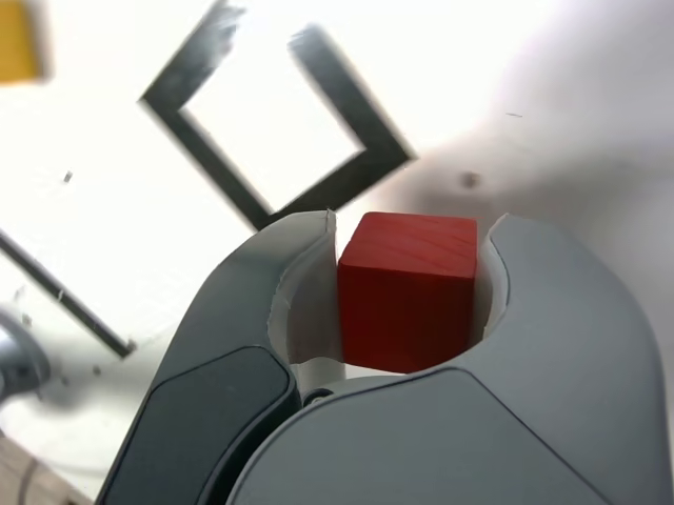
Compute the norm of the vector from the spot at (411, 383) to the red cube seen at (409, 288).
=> ~2.0in.
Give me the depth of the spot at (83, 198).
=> ~10.0in.
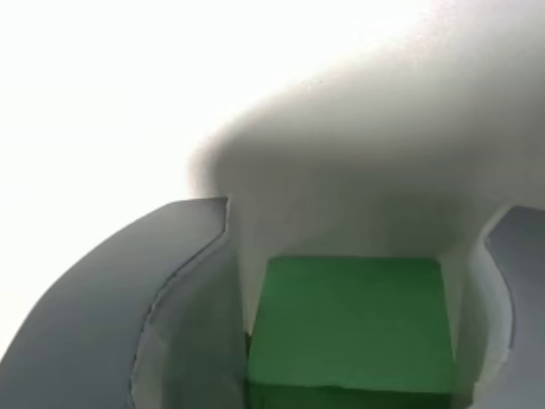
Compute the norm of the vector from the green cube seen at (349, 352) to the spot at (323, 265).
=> ~1.2in.
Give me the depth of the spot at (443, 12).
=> ~4.8in.
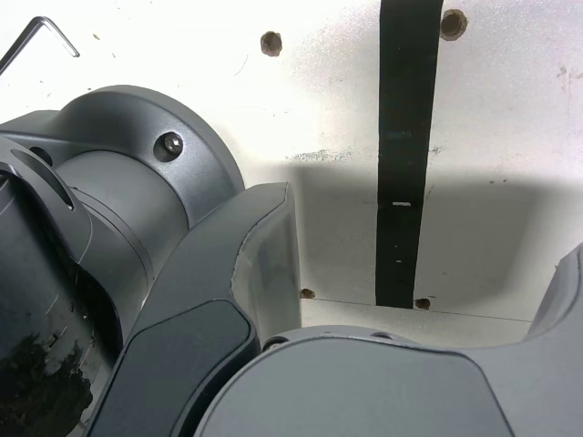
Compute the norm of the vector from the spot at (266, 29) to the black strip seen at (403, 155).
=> ~2.9in.
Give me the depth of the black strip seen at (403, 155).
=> ~5.8in.
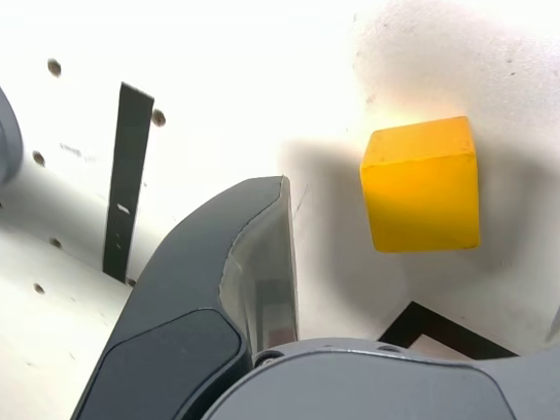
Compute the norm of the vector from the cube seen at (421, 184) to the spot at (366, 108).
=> ~2.0in.
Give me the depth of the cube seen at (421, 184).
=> ~5.8in.
